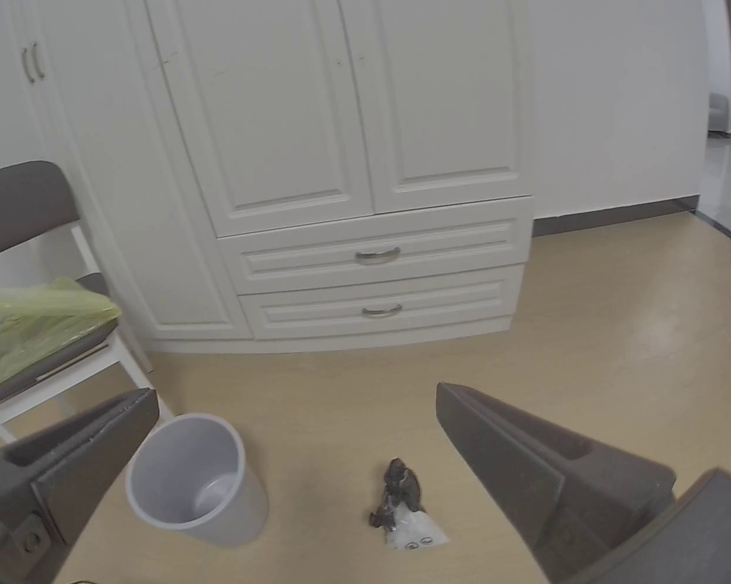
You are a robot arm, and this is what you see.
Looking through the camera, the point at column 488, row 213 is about 70.6 cm away.
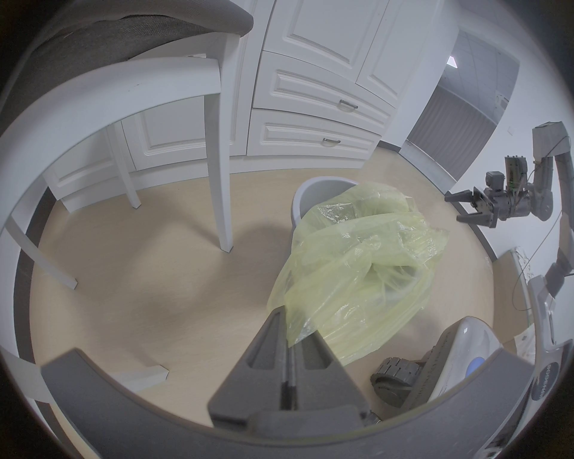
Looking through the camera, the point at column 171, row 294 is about 28.6 cm away.
